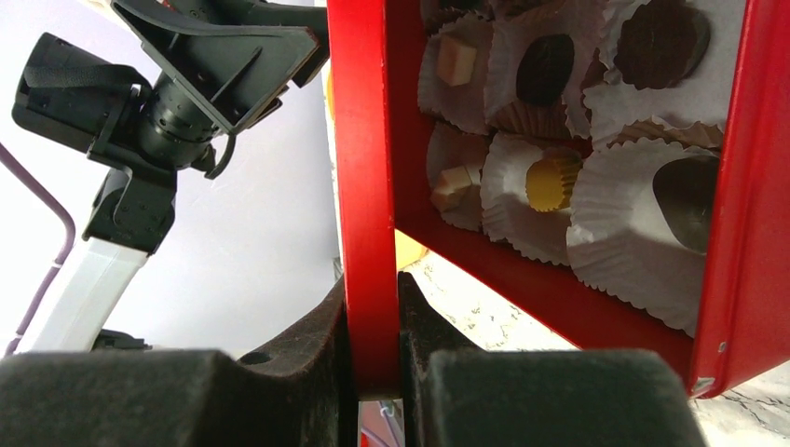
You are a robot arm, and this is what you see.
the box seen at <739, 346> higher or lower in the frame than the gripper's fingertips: Lower
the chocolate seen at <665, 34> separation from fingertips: 13.0 cm
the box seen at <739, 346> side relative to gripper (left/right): Right
